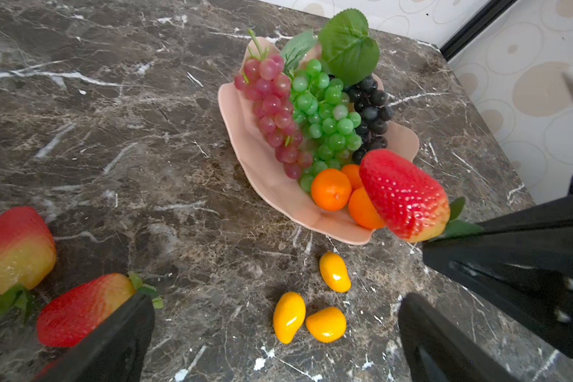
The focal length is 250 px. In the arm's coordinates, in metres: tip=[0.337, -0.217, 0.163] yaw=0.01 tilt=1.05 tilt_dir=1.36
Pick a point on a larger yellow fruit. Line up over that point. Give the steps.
Larger yellow fruit: at (289, 314)
Going straight down, the gripper lands at: (207, 321)
Gap right in the picture ≈ 0.068 m
Gap up in the picture ≈ 0.004 m
Picture right, in the arm's axes = (cos(yaw), sin(yaw)) = (cos(0.01), sin(0.01)) = (1.000, 0.010)
Picture up, in the arm's axes = (-sin(yaw), cos(yaw)) = (-0.010, 1.000)
Move = gap right × picture right + gap up × picture up = 0.068 × (1.000, 0.010) + 0.004 × (-0.010, 1.000) = (0.068, 0.005) m
Target = tip + move = (0.337, -0.217) + (0.068, 0.005) = (0.405, -0.212) m
Length of the move = √(0.068² + 0.005²) = 0.068 m
Already lined up (within 0.02 m)? 0.068 ≥ 0.02, so no
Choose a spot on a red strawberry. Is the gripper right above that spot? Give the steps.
Red strawberry: at (407, 196)
Going straight down, the gripper lands at: (207, 321)
Gap right in the picture ≈ 0.080 m
Gap up in the picture ≈ 0.054 m
Picture right, in the arm's axes = (cos(yaw), sin(yaw)) = (cos(0.01), sin(0.01)) = (1.000, 0.010)
Picture up, in the arm's axes = (-sin(yaw), cos(yaw)) = (-0.010, 1.000)
Move = gap right × picture right + gap up × picture up = 0.080 × (1.000, 0.010) + 0.054 × (-0.010, 1.000) = (0.079, 0.055) m
Target = tip + move = (0.337, -0.217) + (0.079, 0.055) = (0.416, -0.162) m
Length of the move = √(0.079² + 0.055²) = 0.096 m
Lined up (within 0.02 m)? 0.096 ≥ 0.02, so no
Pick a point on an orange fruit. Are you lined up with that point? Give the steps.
Orange fruit: at (332, 185)
Going straight down, the gripper lands at: (207, 321)
Gap right in the picture ≈ 0.102 m
Gap up in the picture ≈ 0.112 m
Picture right, in the arm's axes = (cos(yaw), sin(yaw)) = (cos(0.01), sin(0.01)) = (1.000, 0.010)
Picture up, in the arm's axes = (-sin(yaw), cos(yaw)) = (-0.010, 1.000)
Move = gap right × picture right + gap up × picture up = 0.102 × (1.000, 0.010) + 0.112 × (-0.010, 1.000) = (0.101, 0.113) m
Target = tip + move = (0.337, -0.217) + (0.101, 0.113) = (0.438, -0.104) m
Length of the move = √(0.101² + 0.113²) = 0.152 m
Lined up (within 0.02 m)? 0.152 ≥ 0.02, so no
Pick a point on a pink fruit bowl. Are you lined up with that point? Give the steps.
Pink fruit bowl: at (289, 191)
Going straight down, the gripper lands at: (207, 321)
Gap right in the picture ≈ 0.068 m
Gap up in the picture ≈ 0.114 m
Picture right, in the arm's axes = (cos(yaw), sin(yaw)) = (cos(0.01), sin(0.01)) = (1.000, 0.010)
Picture up, in the arm's axes = (-sin(yaw), cos(yaw)) = (-0.010, 1.000)
Move = gap right × picture right + gap up × picture up = 0.068 × (1.000, 0.010) + 0.114 × (-0.010, 1.000) = (0.067, 0.115) m
Target = tip + move = (0.337, -0.217) + (0.067, 0.115) = (0.404, -0.102) m
Length of the move = √(0.067² + 0.115²) = 0.133 m
Lined up (within 0.02 m)? 0.133 ≥ 0.02, so no
